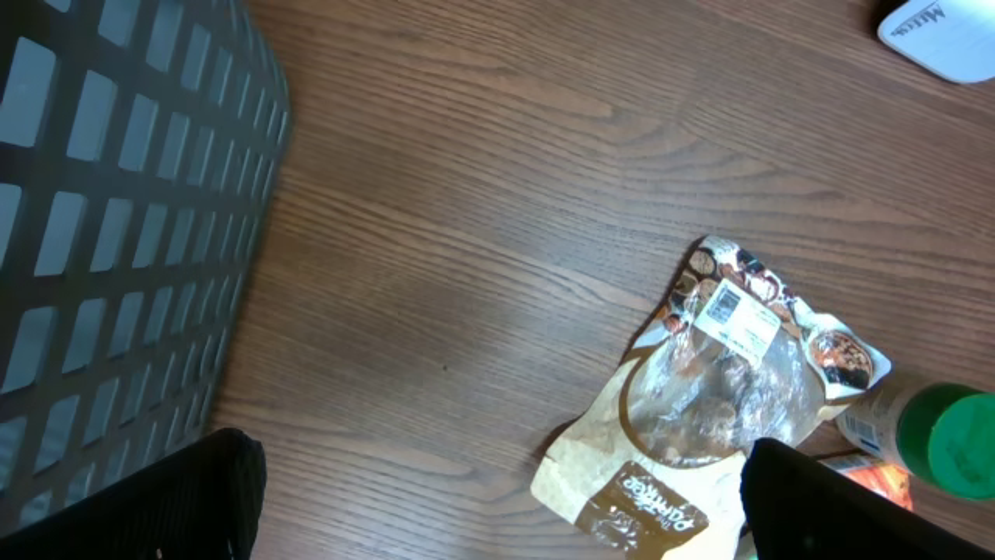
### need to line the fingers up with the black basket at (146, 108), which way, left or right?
left

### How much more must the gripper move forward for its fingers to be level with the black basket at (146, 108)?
11.9 cm

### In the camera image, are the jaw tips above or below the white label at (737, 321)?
below

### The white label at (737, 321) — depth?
34.6 cm

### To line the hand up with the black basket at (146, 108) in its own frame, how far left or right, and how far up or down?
left by 12.7 cm; up by 4.9 cm

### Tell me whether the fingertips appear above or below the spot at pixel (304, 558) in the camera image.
above

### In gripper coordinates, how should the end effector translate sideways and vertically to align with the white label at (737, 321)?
right by 16.4 cm; down by 10.4 cm

